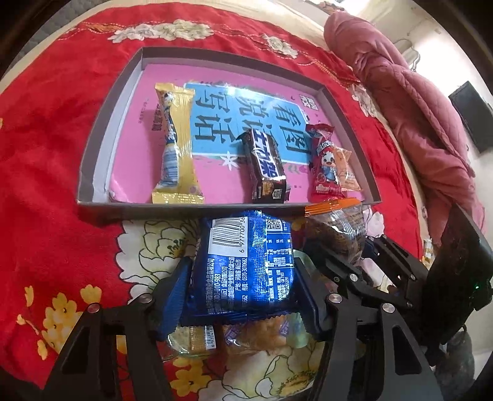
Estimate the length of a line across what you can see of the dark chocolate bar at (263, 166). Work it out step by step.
Actual size ≈ 2.9 cm
Opposite edges: (249, 170), (281, 162)
Size in pixels = sqrt((281 - 249)^2 + (170 - 162)^2) = 33 px
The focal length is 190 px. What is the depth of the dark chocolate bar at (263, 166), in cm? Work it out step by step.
Distance = focal length * actual size / size in pixels = 190 * 2.9 / 33 = 16.7 cm
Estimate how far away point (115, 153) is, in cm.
13.0
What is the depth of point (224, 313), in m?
0.09
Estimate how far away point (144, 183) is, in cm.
13.3
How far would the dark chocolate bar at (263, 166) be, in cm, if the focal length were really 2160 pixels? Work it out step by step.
Distance = focal length * actual size / size in pixels = 2160 * 2.9 / 33 = 189.8 cm
